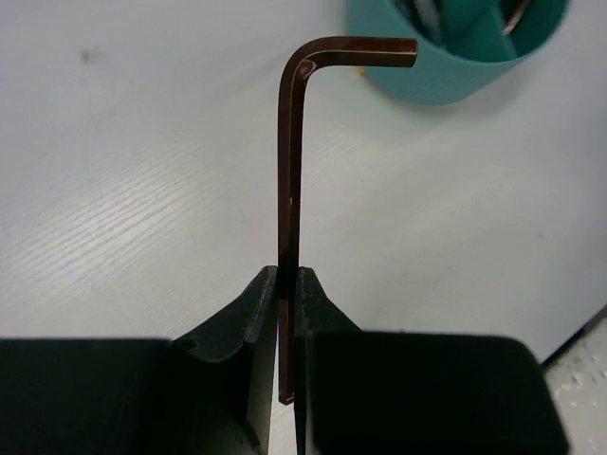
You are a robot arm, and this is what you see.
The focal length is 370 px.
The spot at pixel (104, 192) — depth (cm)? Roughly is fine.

It's 29 centimetres away.

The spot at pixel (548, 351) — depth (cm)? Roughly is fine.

It's 34 centimetres away.

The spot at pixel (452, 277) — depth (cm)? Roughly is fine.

It's 33 centimetres away.

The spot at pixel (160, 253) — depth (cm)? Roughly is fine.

It's 29 centimetres away.

